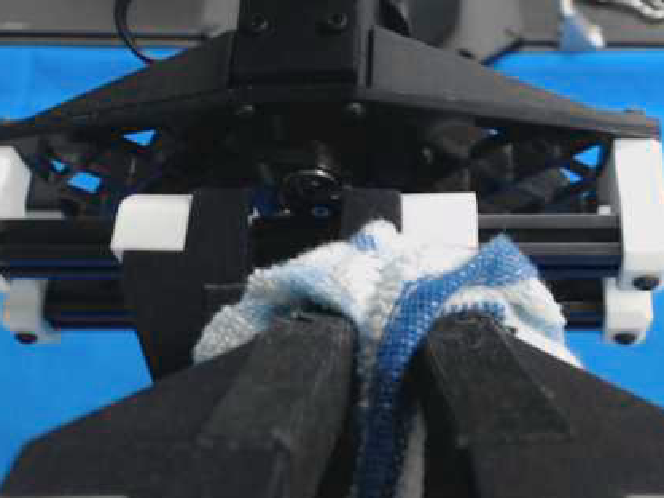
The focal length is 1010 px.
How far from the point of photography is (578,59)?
24.93 inches

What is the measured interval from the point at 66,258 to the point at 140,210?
2.2 cm

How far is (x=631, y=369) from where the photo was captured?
469mm

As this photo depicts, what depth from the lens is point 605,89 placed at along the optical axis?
620 millimetres

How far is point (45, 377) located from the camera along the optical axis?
0.472 meters

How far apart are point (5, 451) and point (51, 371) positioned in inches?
1.76

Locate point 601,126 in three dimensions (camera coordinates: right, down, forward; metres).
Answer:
(0.052, -0.024, 0.195)

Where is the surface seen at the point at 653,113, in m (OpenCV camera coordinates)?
(0.194, -0.082, 0.607)

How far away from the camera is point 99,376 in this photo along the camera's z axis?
0.473 meters

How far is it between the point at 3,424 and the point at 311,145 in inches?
12.13

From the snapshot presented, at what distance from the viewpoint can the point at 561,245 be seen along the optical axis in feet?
0.629

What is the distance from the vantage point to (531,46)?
25.58 inches

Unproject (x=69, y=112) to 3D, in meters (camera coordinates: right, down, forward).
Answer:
(-0.052, -0.027, 0.203)

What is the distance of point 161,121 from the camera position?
0.655ft

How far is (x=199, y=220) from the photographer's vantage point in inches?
7.43

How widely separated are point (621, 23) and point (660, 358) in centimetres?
30.5
